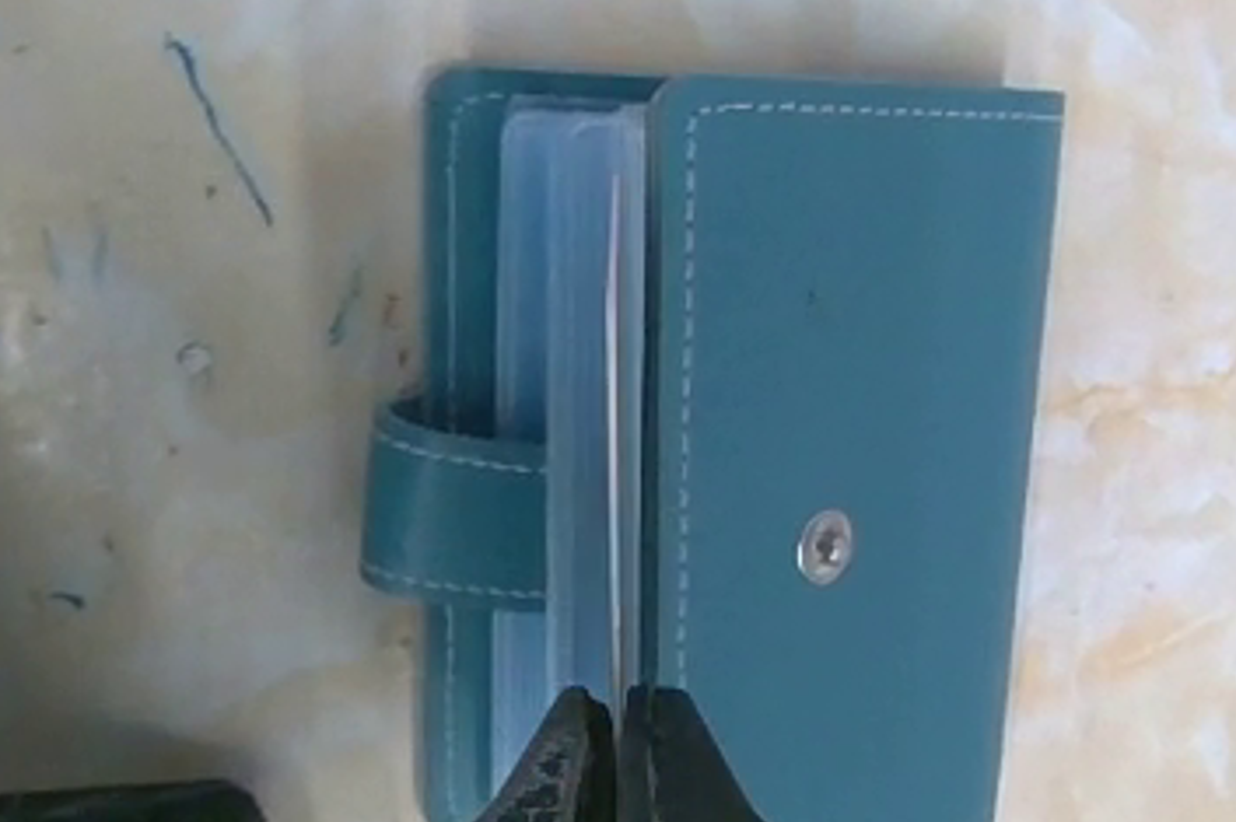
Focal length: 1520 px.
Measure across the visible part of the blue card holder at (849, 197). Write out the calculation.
Real span ≈ 8.4 cm
Edges: (374, 442), (1022, 505)
Apparent span = sqrt((1022 - 374)^2 + (505 - 442)^2) = 651 px
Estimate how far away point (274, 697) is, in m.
0.20
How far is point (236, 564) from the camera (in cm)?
19.7
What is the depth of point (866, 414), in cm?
18.2
